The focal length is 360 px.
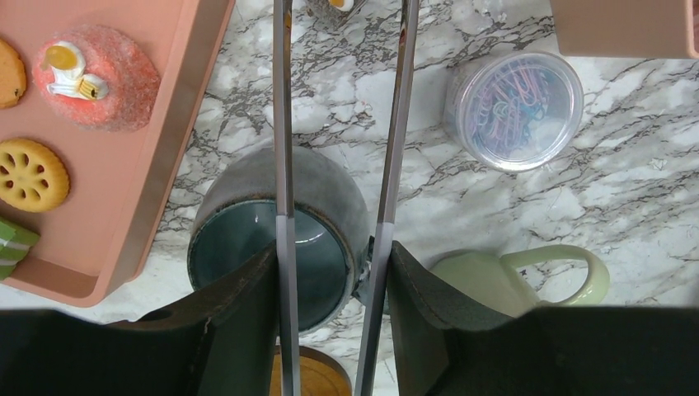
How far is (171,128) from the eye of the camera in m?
0.204

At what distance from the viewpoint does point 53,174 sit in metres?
0.209

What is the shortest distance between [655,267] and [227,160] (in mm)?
326

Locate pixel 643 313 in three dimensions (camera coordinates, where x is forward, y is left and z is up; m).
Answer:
(0.035, -0.029, -0.011)

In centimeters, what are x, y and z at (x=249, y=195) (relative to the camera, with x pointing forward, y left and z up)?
(15.6, 4.5, 0.3)

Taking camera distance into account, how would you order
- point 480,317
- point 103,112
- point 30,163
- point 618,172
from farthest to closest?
point 618,172, point 30,163, point 103,112, point 480,317

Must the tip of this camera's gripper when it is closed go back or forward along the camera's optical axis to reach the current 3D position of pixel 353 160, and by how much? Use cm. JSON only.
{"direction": "forward", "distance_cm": 8.8}

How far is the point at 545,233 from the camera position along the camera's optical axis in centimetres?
25.9

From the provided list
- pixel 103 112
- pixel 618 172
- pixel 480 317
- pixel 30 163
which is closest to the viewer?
pixel 480 317

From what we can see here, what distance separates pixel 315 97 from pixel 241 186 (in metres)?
0.087

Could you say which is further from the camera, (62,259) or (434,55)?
(62,259)

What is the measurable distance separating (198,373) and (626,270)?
0.317m

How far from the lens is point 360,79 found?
21.8 cm

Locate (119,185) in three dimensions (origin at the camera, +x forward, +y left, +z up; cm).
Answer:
(22.4, 14.7, 1.1)

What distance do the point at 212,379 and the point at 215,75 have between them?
194 mm

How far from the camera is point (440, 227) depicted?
10.09 inches

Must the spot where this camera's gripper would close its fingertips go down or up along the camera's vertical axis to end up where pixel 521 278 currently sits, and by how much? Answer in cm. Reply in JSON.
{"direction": "down", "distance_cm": 3.1}

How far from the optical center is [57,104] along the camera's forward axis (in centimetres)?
17.7

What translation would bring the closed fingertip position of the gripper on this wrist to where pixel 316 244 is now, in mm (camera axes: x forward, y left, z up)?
(95, 17, -10)

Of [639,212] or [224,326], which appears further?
[639,212]

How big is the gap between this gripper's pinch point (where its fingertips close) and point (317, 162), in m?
0.058

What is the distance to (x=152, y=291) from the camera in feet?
0.910

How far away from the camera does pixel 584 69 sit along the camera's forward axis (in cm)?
21.6

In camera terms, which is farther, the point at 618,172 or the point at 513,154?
the point at 618,172

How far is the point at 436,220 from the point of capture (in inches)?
10.01

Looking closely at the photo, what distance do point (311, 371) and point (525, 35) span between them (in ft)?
0.950

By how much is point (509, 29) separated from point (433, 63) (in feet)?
0.154
